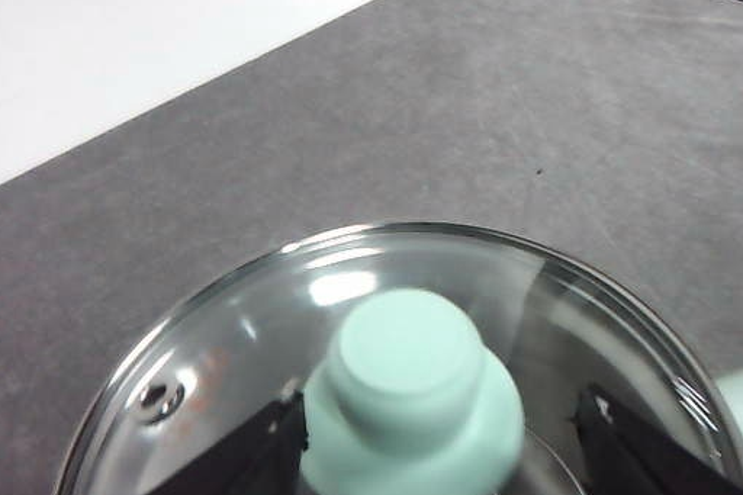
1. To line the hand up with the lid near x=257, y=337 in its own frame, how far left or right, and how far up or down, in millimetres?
left by 56 and down by 23
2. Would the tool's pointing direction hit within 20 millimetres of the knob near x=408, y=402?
yep
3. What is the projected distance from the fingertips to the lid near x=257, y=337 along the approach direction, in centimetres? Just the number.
7.1
